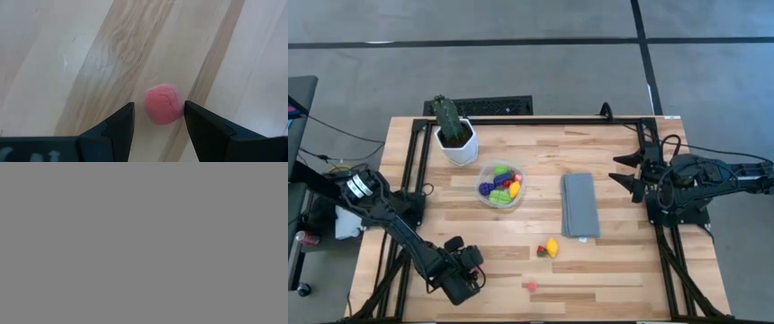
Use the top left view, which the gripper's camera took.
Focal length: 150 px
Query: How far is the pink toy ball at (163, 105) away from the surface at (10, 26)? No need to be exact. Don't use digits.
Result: fourteen centimetres
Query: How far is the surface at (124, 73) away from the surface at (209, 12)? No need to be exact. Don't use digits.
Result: nine centimetres
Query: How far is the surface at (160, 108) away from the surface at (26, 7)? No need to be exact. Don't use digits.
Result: fourteen centimetres
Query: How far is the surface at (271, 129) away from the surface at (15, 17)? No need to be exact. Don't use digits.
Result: twenty-three centimetres
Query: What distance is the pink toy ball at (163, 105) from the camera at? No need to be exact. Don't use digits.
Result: eleven centimetres
